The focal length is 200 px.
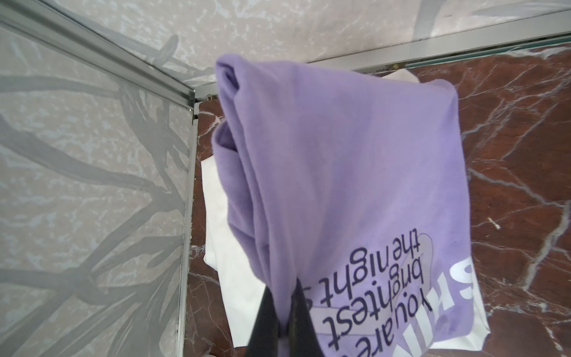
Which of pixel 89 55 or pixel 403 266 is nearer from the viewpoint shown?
pixel 403 266

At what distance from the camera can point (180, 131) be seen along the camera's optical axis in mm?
407

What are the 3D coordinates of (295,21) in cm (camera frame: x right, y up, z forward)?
(1.2, 16.8, 23.2)

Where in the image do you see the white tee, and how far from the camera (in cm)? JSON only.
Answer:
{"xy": [216, 216], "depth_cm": 27.5}

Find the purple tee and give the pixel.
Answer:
(355, 170)

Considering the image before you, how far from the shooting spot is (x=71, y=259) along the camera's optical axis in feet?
0.874

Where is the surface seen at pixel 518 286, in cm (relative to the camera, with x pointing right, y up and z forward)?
(21.6, -9.4, 18.4)

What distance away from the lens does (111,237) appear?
1.005 ft

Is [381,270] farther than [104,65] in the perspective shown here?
No

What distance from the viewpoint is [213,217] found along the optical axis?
276 mm

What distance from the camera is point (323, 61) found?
0.289 meters

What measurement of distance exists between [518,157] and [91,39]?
495 millimetres

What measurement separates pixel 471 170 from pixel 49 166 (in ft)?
1.576

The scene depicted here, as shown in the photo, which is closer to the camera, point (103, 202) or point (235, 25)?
point (235, 25)

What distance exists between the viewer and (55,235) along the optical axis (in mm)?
252

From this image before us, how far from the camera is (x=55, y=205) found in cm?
25.2

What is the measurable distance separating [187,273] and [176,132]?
0.820ft

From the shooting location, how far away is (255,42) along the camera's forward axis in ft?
0.876

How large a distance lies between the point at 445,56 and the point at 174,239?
1.661ft
